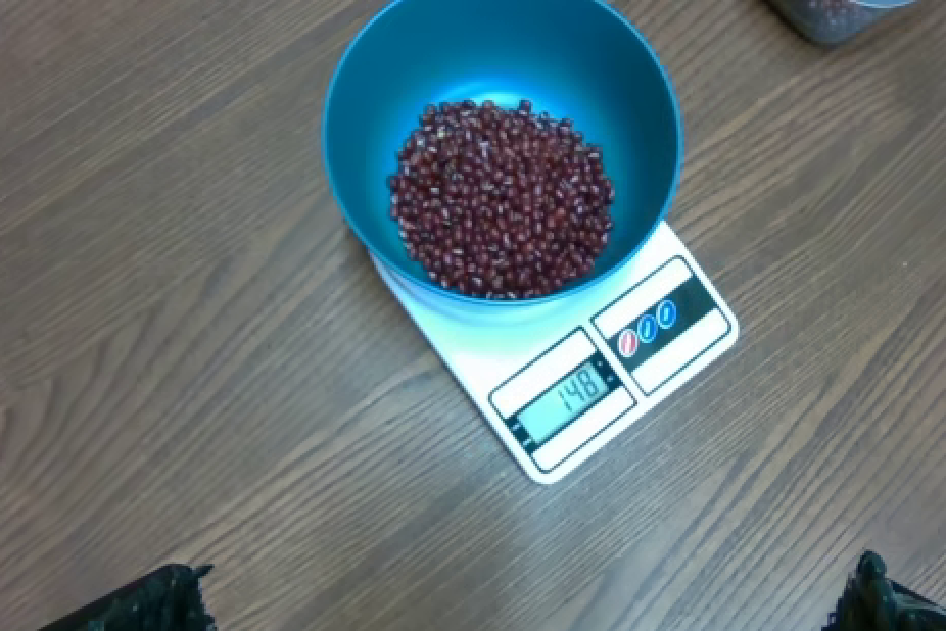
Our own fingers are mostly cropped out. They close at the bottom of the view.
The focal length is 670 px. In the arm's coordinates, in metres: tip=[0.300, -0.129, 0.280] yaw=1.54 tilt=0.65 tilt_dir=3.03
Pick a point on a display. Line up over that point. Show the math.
Display: pixel (554, 409)
Where the gripper would land: (496, 523)
Gap right in the picture: about 0.031 m
Gap up in the picture: about 0.064 m
Picture right, in the arm's axes = (cos(yaw), sin(yaw)) = (cos(1.54), sin(1.54)) = (0.031, 1.000)
Picture up, in the arm's axes = (-sin(yaw), cos(yaw)) = (-1.000, 0.031)
Move = gap right * picture right + gap up * picture up = 0.031 * (0.031, 1.000) + 0.064 * (-1.000, 0.031) = (-0.063, 0.033) m
Target = tip + move = (0.300, -0.129) + (-0.063, 0.033) = (0.237, -0.096) m
Distance to move = sqrt((-0.063)^2 + 0.033^2) = 0.071 m
Lined up to begin with (within 0.02 m)? 0.071 >= 0.02, so no
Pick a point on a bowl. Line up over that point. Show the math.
Bowl: pixel (558, 54)
Where the gripper would land: (496, 523)
Gap right in the picture: about 0.026 m
Gap up in the picture: about 0.250 m
Picture right, in the arm's axes = (cos(yaw), sin(yaw)) = (cos(1.54), sin(1.54)) = (0.031, 1.000)
Picture up, in the arm's axes = (-sin(yaw), cos(yaw)) = (-1.000, 0.031)
Move = gap right * picture right + gap up * picture up = 0.026 * (0.031, 1.000) + 0.250 * (-1.000, 0.031) = (-0.249, 0.034) m
Target = tip + move = (0.300, -0.129) + (-0.249, 0.034) = (0.051, -0.095) m
Distance to move = sqrt((-0.249)^2 + 0.034^2) = 0.251 m
Lined up to begin with (within 0.02 m)? 0.251 >= 0.02, so no
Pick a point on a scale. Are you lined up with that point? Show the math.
Scale: pixel (566, 364)
Where the gripper would land: (496, 523)
Gap right in the picture: about 0.037 m
Gap up in the picture: about 0.089 m
Picture right, in the arm's axes = (cos(yaw), sin(yaw)) = (cos(1.54), sin(1.54)) = (0.031, 1.000)
Picture up, in the arm's axes = (-sin(yaw), cos(yaw)) = (-1.000, 0.031)
Move = gap right * picture right + gap up * picture up = 0.037 * (0.031, 1.000) + 0.089 * (-1.000, 0.031) = (-0.088, 0.040) m
Target = tip + move = (0.300, -0.129) + (-0.088, 0.040) = (0.212, -0.089) m
Distance to move = sqrt((-0.088)^2 + 0.040^2) = 0.097 m
Lined up (within 0.02 m)? 0.097 >= 0.02, so no
